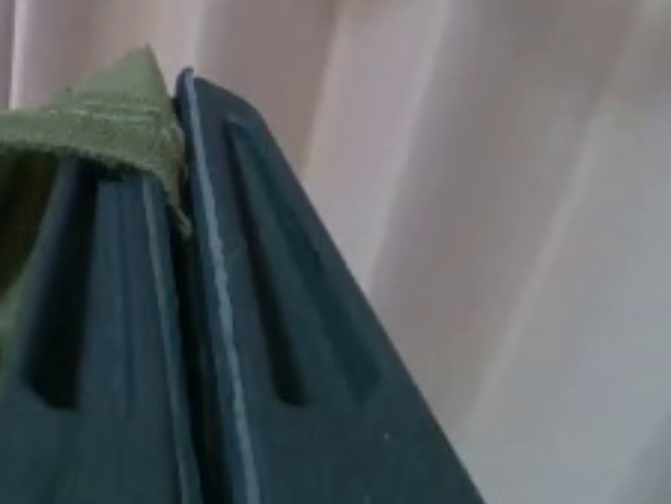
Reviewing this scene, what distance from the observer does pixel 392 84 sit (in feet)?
2.407

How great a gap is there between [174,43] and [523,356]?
35.6 cm

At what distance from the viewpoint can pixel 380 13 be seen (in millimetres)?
701

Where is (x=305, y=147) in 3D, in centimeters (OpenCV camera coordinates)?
(-2.5, -8.2, 78.5)

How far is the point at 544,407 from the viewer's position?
0.819 meters

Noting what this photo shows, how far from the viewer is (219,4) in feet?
2.381

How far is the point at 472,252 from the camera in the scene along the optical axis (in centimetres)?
76.8

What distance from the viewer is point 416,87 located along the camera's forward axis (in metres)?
0.733

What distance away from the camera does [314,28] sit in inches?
27.34

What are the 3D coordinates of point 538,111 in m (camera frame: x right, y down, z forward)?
(0.130, -0.095, 0.693)

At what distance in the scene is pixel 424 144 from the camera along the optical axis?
751 mm

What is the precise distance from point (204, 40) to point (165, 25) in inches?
1.66

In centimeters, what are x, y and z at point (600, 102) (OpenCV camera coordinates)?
(16.3, -9.6, 66.9)

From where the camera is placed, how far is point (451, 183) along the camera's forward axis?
75.3 centimetres
